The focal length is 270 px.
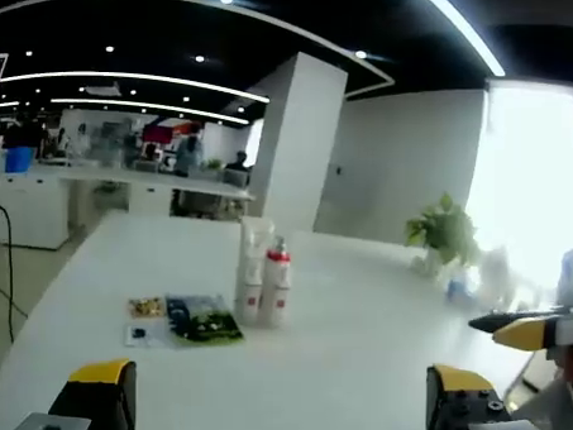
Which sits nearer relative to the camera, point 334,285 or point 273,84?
point 334,285

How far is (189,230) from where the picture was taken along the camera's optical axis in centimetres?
95.4

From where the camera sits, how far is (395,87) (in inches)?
119.66

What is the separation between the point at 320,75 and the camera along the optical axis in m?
2.809

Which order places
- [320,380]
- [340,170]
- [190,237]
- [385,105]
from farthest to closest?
1. [340,170]
2. [385,105]
3. [190,237]
4. [320,380]

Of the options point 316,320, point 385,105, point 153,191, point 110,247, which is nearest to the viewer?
point 316,320

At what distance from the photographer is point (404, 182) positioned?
2822mm

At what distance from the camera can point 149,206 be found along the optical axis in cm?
218.9

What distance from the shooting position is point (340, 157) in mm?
3795

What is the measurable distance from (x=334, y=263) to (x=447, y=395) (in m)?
0.895

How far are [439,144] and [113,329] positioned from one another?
3020 millimetres

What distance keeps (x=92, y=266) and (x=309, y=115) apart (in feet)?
9.110

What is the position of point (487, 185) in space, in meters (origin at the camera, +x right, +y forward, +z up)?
(1.894, 2.008, 0.342)

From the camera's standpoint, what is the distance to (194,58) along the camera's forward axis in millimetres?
3535

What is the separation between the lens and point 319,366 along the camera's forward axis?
1.200 ft

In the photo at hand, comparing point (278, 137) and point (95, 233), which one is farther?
point (278, 137)

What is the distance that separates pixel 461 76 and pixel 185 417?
3.414 m

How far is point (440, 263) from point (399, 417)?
88.6 cm

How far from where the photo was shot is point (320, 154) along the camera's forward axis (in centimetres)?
304.3

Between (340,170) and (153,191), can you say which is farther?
(340,170)

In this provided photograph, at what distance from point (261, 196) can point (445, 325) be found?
2583 mm

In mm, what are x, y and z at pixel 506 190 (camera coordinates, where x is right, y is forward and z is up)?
(1990, 1822, 295)

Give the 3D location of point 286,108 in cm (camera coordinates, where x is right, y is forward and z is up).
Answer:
(0.3, 276.7, 117.0)
